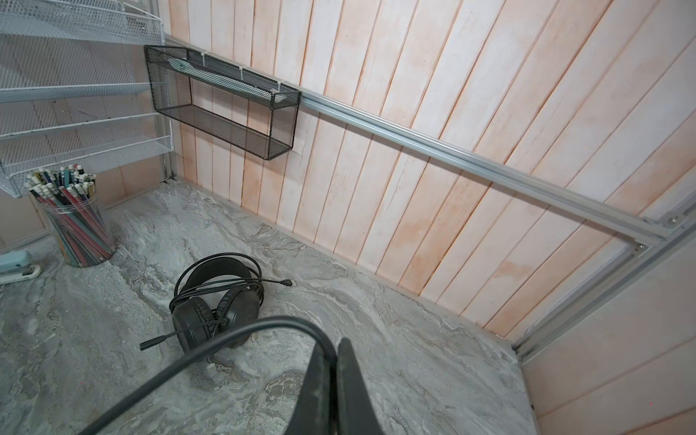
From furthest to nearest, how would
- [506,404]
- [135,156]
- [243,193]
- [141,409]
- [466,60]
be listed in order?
1. [243,193]
2. [135,156]
3. [506,404]
4. [466,60]
5. [141,409]

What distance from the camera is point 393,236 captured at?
67.3 cm

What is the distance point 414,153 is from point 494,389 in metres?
0.521

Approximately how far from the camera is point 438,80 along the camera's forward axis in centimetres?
49.3

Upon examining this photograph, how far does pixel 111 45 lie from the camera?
0.591m

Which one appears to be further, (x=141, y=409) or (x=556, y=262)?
(x=556, y=262)

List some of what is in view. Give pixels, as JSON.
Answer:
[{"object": "boom-mic headset", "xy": [214, 301]}]

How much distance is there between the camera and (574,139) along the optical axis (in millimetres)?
450

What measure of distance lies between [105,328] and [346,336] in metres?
0.457

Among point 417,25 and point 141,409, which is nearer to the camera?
point 141,409

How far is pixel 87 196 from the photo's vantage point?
0.467m

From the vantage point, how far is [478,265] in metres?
0.620

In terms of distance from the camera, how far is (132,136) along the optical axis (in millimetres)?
699

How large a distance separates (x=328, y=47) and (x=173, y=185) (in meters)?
0.629

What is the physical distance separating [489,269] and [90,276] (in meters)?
0.907

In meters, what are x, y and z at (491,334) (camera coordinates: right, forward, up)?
(0.431, 0.651, -0.305)

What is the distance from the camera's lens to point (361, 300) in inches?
24.69

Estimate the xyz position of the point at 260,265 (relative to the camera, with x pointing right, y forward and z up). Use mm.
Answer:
(-184, 635, -129)
